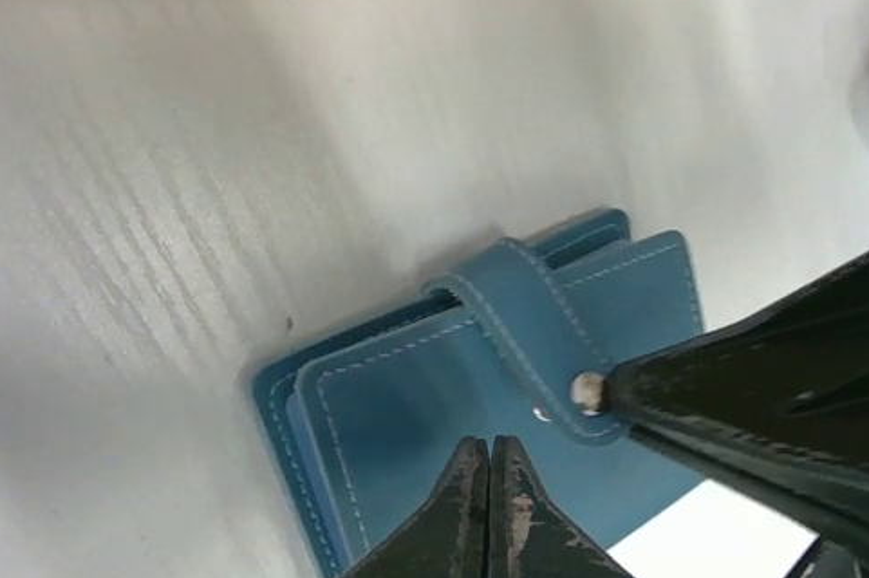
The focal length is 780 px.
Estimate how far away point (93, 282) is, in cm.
12.9
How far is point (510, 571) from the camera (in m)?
0.084
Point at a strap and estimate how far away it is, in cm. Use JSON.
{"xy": [506, 289], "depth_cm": 15.8}
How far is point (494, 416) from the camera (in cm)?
16.7
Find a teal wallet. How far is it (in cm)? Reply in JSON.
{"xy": [564, 304], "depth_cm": 16.3}
